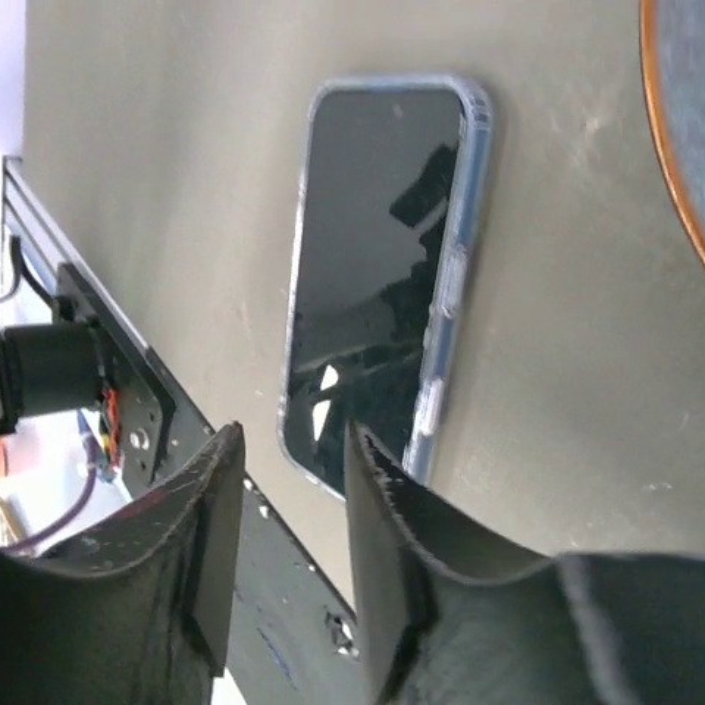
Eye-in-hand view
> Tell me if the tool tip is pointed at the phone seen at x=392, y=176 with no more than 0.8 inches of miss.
no
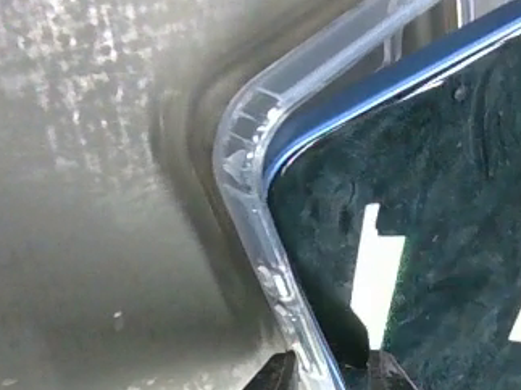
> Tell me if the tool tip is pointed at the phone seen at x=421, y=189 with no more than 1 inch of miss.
no
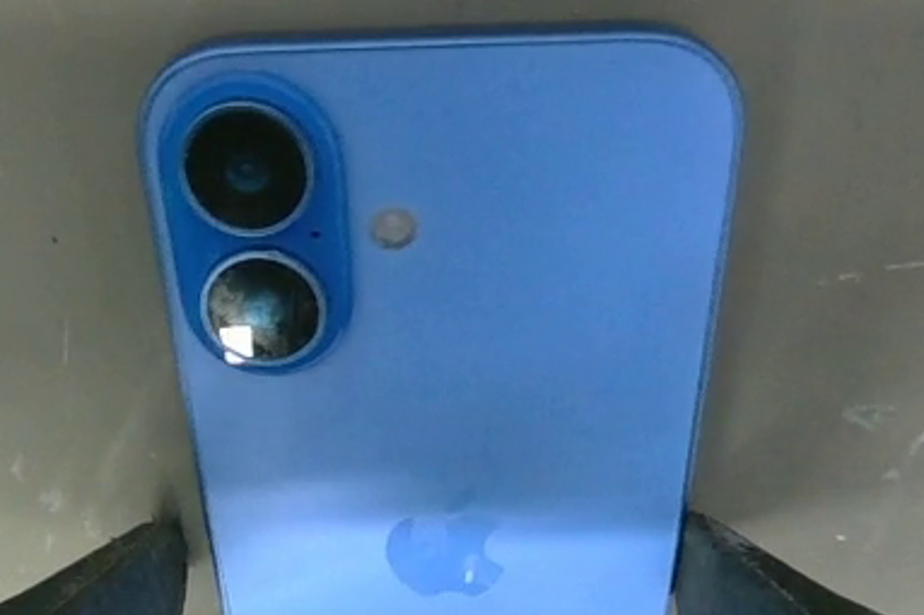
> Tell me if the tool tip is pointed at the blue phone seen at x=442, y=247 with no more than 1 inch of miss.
no
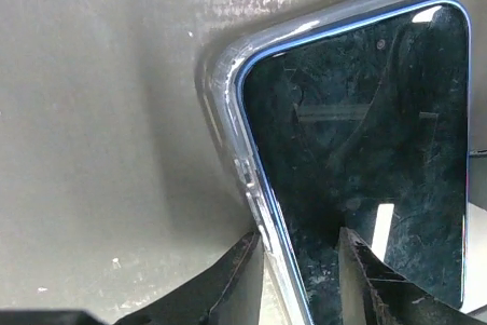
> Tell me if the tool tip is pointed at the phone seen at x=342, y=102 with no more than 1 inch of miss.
no
